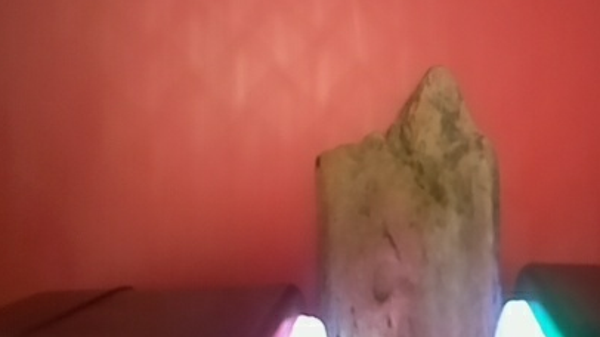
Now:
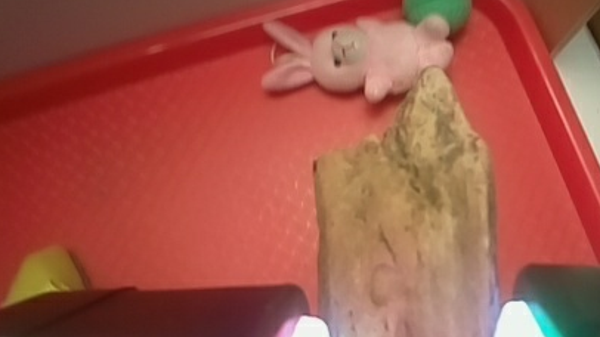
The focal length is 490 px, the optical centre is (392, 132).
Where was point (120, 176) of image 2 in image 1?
out of view
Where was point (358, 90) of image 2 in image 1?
out of view
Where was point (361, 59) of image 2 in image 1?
out of view
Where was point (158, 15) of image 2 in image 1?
out of view
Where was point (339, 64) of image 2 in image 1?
out of view
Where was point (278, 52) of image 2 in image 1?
out of view
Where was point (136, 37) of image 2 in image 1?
out of view
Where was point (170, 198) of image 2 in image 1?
out of view
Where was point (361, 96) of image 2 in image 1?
out of view
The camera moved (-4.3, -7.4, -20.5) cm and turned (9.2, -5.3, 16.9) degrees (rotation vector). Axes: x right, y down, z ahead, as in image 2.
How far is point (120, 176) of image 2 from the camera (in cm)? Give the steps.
Match in image 1: out of view, so can't triangulate
Estimated depth ≈ 26.4 cm
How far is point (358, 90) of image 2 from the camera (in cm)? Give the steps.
Match in image 1: out of view, so can't triangulate
Estimated depth ≈ 29.2 cm
